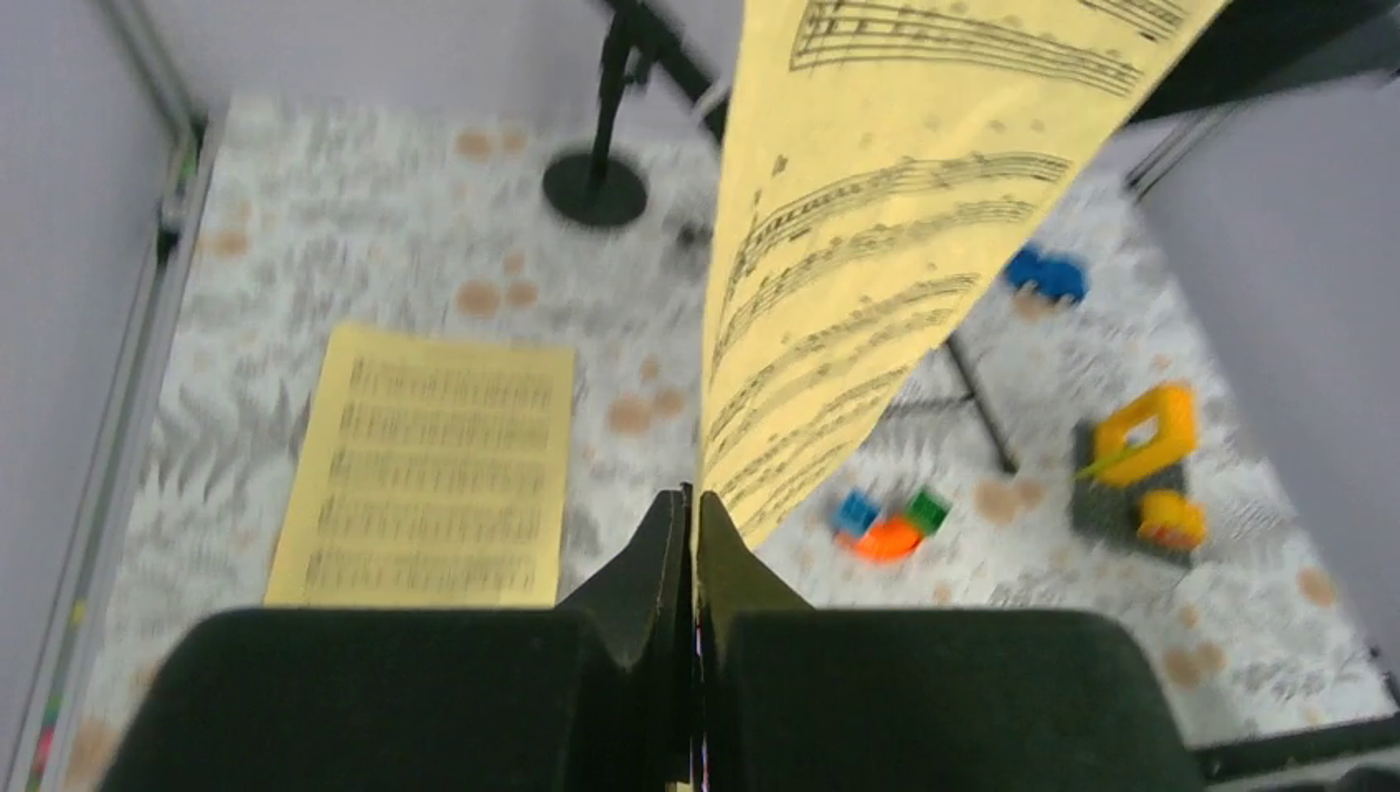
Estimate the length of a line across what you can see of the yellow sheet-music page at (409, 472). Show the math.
Actual span ≈ 20.8 cm
Endpoints: (300, 463), (563, 486)
Span in pixels = √((563 - 300)² + (486 - 463)²) = 264 px
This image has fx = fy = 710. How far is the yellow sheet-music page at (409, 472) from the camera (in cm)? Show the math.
Depth = focal length · actual span / span in pixels = 710 · 20.8 / 264 = 55.9 cm
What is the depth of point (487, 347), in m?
0.647
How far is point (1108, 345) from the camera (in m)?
0.829
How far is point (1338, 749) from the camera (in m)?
0.654
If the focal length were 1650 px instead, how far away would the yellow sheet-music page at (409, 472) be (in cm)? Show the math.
Depth = focal length · actual span / span in pixels = 1650 · 20.8 / 264 = 130.0 cm
